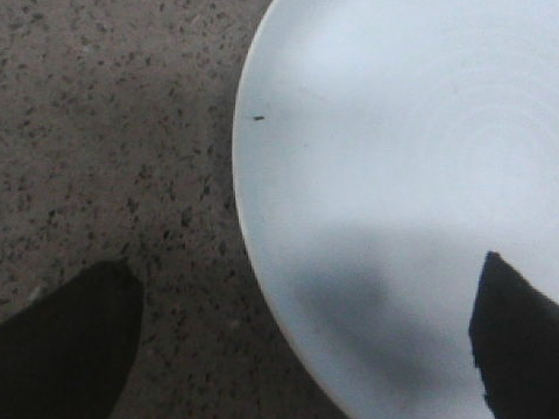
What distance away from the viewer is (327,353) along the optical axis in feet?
0.53

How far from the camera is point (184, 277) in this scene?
0.17 m

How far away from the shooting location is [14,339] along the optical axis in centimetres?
8.3

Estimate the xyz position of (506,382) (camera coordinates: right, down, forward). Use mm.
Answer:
(38, 29, 96)

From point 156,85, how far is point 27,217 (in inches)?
2.11

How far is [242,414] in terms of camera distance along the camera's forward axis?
16.6 cm

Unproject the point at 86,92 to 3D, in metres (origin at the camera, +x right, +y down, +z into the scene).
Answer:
(-0.058, -0.036, 0.176)

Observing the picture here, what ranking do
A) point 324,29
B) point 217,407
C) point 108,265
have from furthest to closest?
point 324,29 > point 217,407 > point 108,265

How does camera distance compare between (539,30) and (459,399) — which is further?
(539,30)

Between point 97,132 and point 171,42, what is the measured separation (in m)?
0.04

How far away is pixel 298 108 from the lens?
181 mm

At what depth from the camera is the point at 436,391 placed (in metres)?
0.17

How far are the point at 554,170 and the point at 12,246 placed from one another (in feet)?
0.57

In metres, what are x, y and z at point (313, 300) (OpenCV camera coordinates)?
(0.010, 0.027, 0.170)

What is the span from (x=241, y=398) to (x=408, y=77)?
0.12 meters

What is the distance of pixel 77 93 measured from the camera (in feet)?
0.57

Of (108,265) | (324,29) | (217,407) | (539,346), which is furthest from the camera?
(324,29)

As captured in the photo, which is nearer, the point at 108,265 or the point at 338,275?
the point at 108,265

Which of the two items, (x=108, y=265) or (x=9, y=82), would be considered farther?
(x=9, y=82)

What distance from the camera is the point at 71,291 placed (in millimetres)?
98

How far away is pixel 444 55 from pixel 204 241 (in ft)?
0.34

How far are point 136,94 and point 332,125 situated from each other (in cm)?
6.2

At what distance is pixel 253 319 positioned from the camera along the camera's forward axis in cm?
17.1
